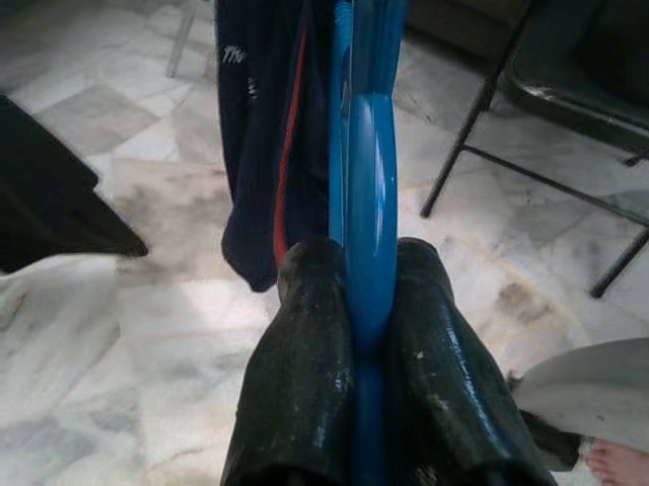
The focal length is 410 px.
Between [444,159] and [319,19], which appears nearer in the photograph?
[319,19]

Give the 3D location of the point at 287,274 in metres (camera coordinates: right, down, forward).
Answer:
(-0.007, 0.006, 0.080)

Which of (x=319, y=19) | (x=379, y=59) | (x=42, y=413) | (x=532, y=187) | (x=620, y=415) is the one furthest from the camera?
(x=532, y=187)

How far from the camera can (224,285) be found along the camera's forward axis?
87.2cm

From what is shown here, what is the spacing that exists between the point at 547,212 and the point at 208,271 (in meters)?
0.804

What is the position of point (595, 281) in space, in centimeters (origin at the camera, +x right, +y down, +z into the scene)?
(60.4, 8.7, 89.9)

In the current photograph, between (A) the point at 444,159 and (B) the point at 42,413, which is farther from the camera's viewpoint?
(A) the point at 444,159

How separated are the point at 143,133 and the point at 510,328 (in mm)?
1003

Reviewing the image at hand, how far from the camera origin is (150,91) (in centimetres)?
114.1

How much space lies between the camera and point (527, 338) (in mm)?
837

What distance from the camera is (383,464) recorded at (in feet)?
0.211

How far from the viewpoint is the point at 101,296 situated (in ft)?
2.785

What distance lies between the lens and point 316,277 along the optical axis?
7.4 centimetres

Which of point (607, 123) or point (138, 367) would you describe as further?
point (138, 367)

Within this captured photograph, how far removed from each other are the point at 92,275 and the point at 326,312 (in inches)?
37.19

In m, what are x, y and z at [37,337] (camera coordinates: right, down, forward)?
(-0.563, 0.187, 0.800)

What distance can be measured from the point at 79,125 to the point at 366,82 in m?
1.232

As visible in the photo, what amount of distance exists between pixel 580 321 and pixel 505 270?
0.589ft

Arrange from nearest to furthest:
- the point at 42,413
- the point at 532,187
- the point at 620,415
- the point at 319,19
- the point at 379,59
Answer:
the point at 379,59 < the point at 319,19 < the point at 620,415 < the point at 42,413 < the point at 532,187

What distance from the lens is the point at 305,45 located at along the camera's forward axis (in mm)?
176

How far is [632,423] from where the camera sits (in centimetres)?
30.7

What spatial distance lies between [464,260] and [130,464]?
0.765 metres

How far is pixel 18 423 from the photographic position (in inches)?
28.49
